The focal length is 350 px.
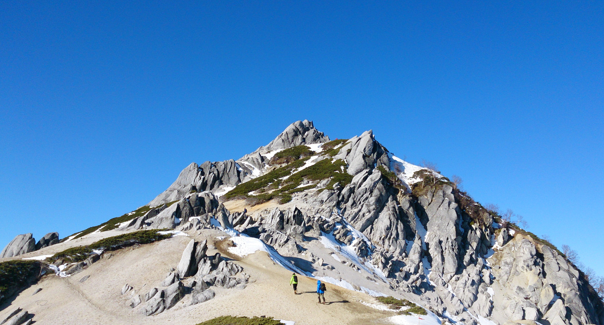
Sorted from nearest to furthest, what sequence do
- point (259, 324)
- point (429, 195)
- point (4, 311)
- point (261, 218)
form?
point (259, 324)
point (4, 311)
point (261, 218)
point (429, 195)

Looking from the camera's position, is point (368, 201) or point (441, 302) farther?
point (368, 201)

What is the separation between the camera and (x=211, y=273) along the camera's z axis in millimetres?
30803

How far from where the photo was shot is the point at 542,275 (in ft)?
175

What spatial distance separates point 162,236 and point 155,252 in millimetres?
4510

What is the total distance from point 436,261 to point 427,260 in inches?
62.4

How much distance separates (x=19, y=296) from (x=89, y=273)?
5102 mm

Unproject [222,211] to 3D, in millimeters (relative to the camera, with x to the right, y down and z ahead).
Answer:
(-10947, 6879, 48948)

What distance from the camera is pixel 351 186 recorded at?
219 feet

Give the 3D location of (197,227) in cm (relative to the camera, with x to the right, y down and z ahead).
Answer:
(-1258, 791, 4255)

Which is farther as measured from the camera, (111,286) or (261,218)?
(261,218)

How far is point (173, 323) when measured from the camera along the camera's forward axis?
78.3ft

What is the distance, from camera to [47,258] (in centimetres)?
3361

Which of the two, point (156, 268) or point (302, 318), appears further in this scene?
point (156, 268)

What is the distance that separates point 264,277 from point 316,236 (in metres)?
21.4

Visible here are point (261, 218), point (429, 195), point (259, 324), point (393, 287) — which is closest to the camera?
point (259, 324)

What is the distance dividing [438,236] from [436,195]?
9.74m

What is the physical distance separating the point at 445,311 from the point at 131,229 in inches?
1712

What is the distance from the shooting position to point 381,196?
210 feet

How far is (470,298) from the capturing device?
51.1 meters

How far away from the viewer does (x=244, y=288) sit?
2886 centimetres

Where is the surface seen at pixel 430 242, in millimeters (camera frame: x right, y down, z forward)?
(22049, 13773, 60495)

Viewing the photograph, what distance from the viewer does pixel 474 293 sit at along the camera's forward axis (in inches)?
2041
